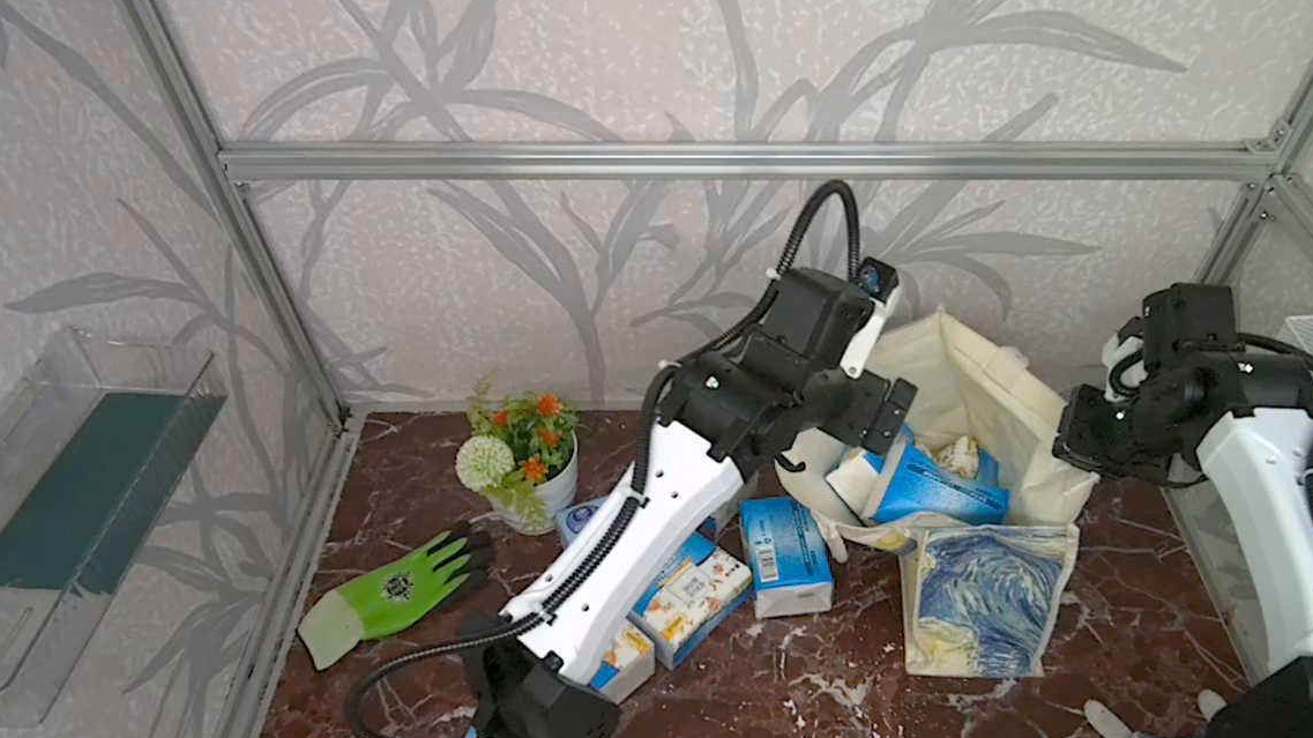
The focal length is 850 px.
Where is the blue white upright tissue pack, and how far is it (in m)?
(786, 553), 0.978 m
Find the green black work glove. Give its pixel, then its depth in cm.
(455, 571), 103.2 cm
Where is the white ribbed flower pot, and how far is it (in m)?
(534, 511), 0.967 m
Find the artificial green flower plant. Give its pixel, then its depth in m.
(512, 447), 0.989 m
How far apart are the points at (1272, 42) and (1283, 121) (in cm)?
9.1
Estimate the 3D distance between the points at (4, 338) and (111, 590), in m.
0.233
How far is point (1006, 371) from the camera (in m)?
0.885
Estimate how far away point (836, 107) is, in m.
0.936
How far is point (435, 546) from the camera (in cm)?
105.6
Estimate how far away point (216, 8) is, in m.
0.848
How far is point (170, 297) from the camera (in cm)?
91.0
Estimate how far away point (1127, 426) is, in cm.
71.6
